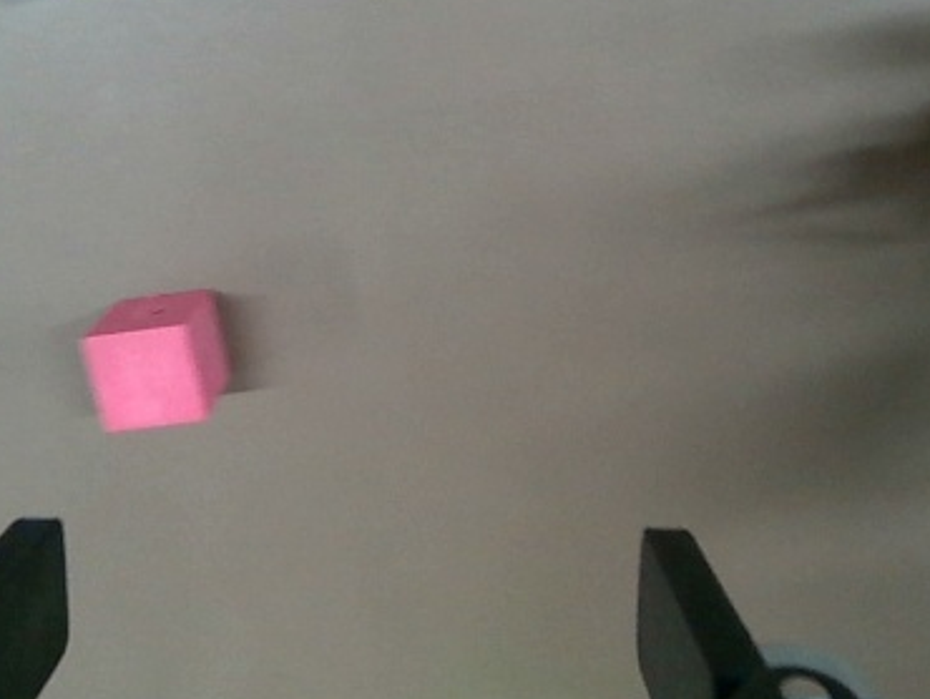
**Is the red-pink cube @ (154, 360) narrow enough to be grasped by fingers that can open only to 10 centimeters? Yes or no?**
Yes

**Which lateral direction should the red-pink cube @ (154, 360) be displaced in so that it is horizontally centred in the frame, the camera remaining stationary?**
right

